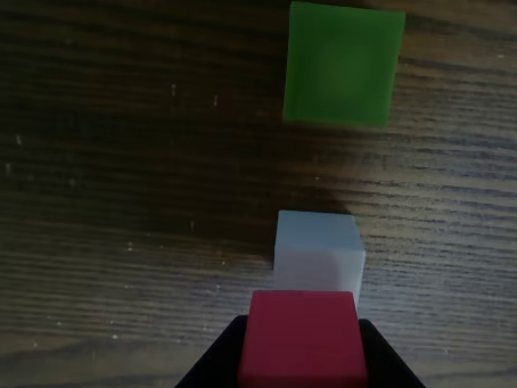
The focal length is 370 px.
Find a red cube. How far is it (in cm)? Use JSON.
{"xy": [302, 341], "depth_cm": 7.9}
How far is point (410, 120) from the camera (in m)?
0.115
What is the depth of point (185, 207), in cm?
12.5
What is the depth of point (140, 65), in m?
0.109
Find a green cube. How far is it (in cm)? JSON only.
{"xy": [343, 62], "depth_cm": 8.5}
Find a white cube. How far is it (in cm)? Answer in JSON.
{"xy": [320, 255], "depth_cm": 10.4}
